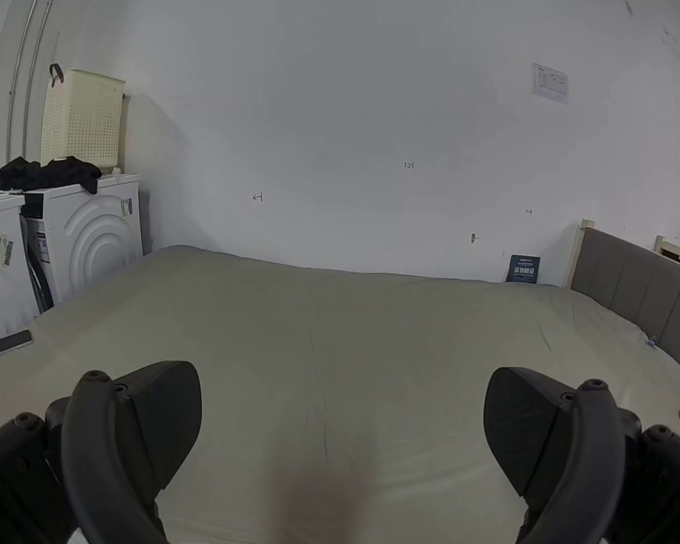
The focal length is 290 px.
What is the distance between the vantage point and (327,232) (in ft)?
4.160

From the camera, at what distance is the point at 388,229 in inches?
49.01

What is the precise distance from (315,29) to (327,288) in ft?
3.620

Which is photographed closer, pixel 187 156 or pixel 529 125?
pixel 529 125

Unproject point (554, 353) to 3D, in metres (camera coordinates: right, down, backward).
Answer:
(0.609, 0.254, -0.674)

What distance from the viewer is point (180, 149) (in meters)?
1.185

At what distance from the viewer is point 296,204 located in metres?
1.237

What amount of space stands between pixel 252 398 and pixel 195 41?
1.505m

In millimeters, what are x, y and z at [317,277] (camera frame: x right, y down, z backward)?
(-88, 23, -1122)

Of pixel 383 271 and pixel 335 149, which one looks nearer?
pixel 335 149

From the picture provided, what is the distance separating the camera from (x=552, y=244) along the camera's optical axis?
47.52 inches

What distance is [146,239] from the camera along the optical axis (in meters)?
1.363

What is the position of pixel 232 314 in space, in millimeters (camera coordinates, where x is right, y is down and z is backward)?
(-308, 126, -802)

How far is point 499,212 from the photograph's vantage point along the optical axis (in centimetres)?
118.0

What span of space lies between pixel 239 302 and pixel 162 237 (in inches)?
32.60

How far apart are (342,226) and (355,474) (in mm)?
1006

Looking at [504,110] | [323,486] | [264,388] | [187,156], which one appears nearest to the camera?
[323,486]

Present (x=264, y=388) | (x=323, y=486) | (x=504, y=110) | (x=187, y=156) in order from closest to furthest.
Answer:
1. (x=323, y=486)
2. (x=264, y=388)
3. (x=504, y=110)
4. (x=187, y=156)

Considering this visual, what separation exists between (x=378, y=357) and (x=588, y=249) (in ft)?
3.840

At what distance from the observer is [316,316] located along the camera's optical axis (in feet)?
2.784

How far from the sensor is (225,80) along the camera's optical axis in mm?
1057

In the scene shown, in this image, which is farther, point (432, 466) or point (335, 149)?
point (335, 149)

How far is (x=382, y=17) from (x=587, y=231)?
1.379 metres
